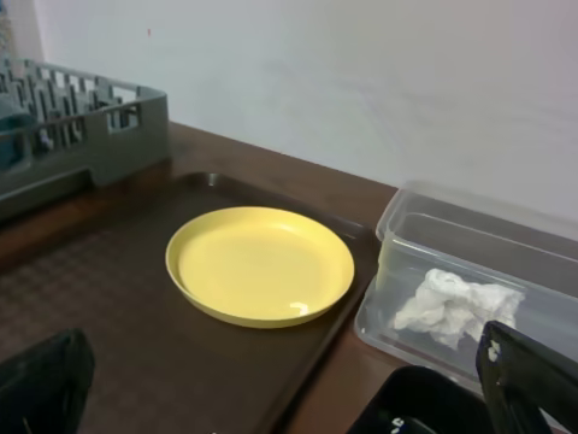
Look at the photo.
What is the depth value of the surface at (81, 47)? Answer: About 84.4 centimetres.
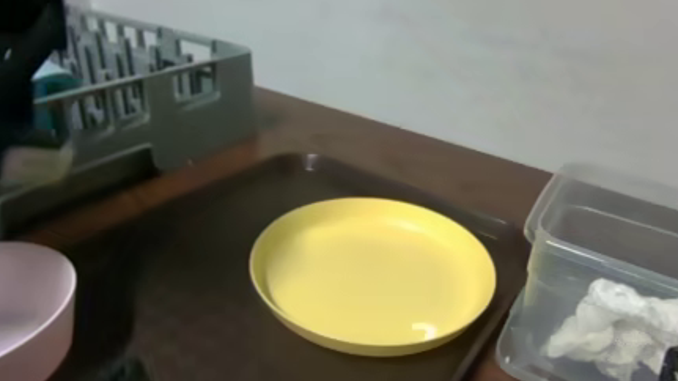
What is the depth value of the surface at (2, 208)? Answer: About 42.9 centimetres.
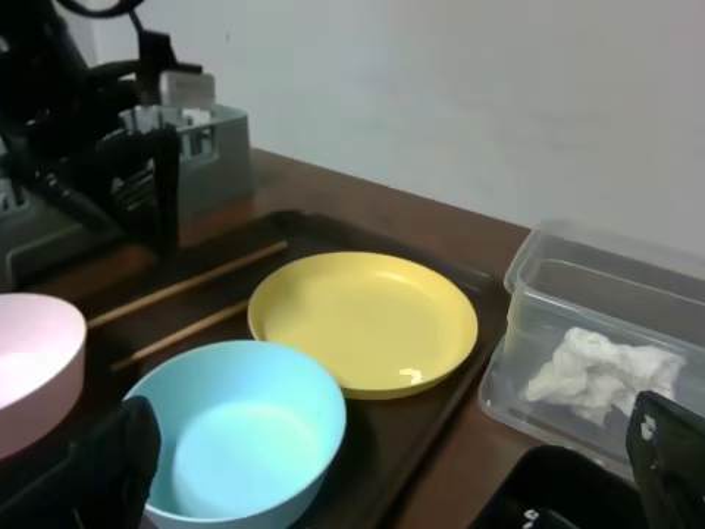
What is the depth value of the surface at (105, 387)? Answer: About 32.9 centimetres.
